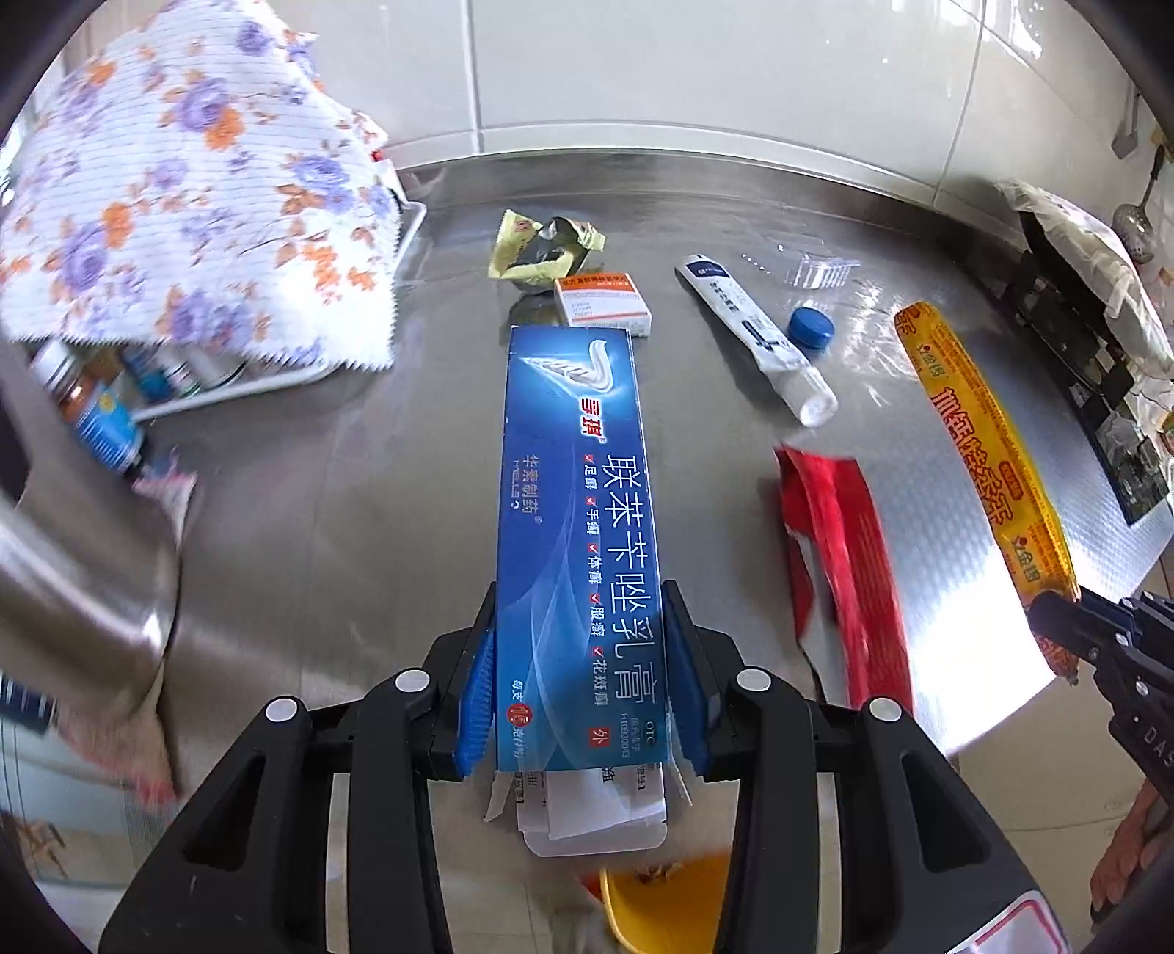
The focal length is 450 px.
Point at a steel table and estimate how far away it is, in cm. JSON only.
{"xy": [331, 514], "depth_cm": 19.4}
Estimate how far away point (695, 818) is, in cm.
12.7
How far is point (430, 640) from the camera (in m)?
0.17
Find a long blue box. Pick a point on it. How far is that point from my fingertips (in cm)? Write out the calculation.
Where the fingertips would meet: pixel (582, 600), depth ≈ 13.1 cm
Long blue box: pixel (577, 514), depth ≈ 10.9 cm
Ahead = object depth - fingertip depth = 10.9 - 13.1 = -2.2 cm
Right of the fingertips ≈ -0.1 cm
Down from the fingertips ≈ -2.7 cm
Straight-line distance = √(ahead² + right² + down²) = √((-2.2)² + (-0.1)² + (-2.7)²) = 3.5 cm
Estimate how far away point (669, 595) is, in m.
0.10
